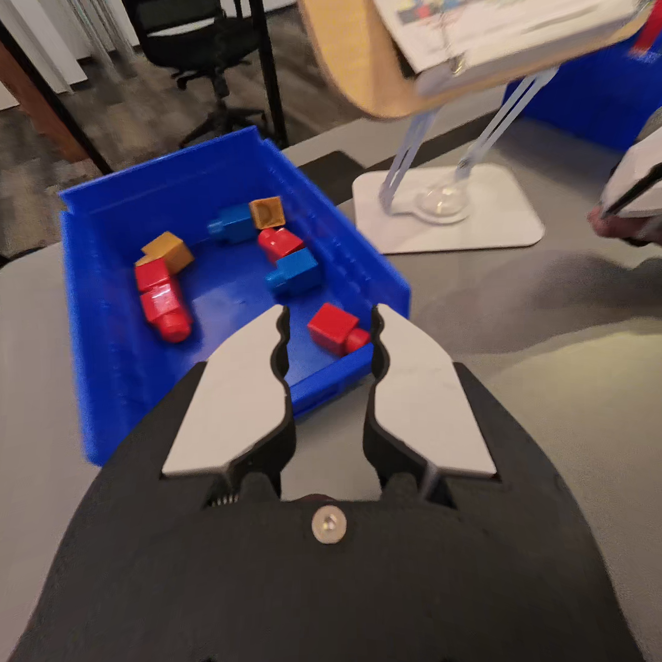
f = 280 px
Operator: I need the actual distance from the surface at [419, 204] to the blue bin at [107, 358], not the on-screen one. (in cm) Use a full sentence.
Robot: The estimated distance from the blue bin at [107, 358] to the surface at [419, 204] is 37.4 cm.
Operator: I need to know: is the blue bin at [107, 358] nearer the camera than the surface at [44, 181] is?
Robot: yes
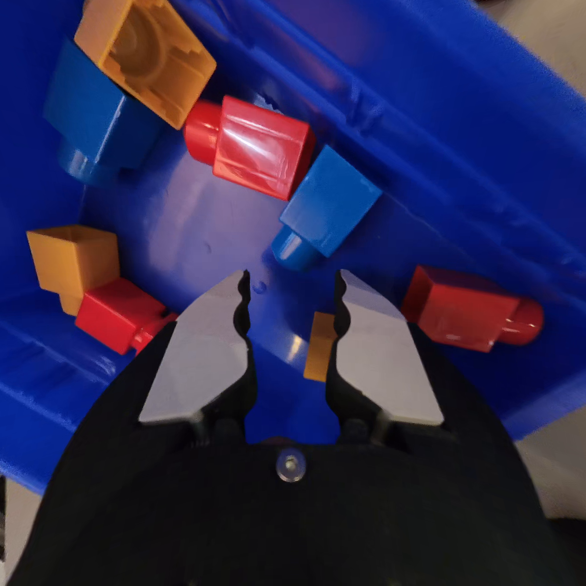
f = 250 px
Operator: I need the actual distance from the red block at [253, 149] to the hollow-bottomed yellow block at [146, 60], not the on-screen one. (in cm) Use a full sentence.
Robot: The estimated distance from the hollow-bottomed yellow block at [146, 60] to the red block at [253, 149] is 7.1 cm.
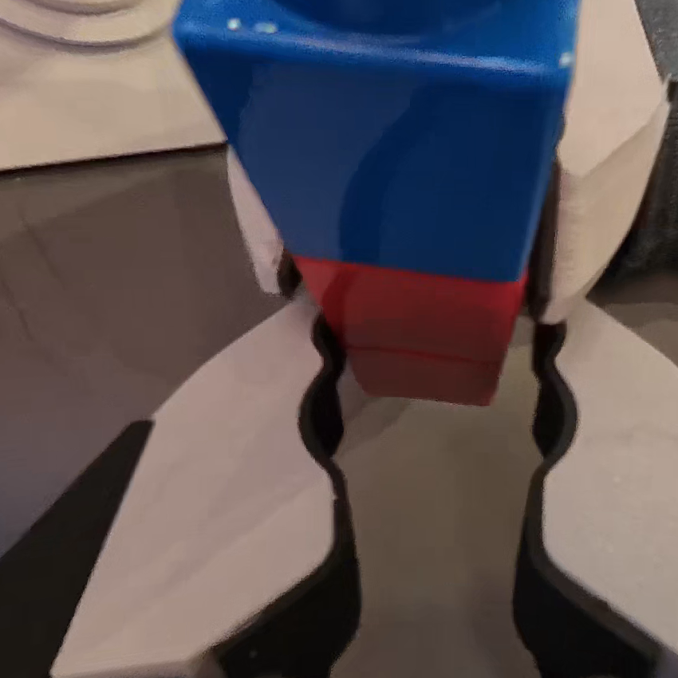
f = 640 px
Operator: I need the actual distance from the surface at [76, 244] to the blue block at [388, 155], not the on-screen one. (in cm) Use a full sentence.
Robot: The estimated distance from the blue block at [388, 155] to the surface at [76, 244] is 18.0 cm.
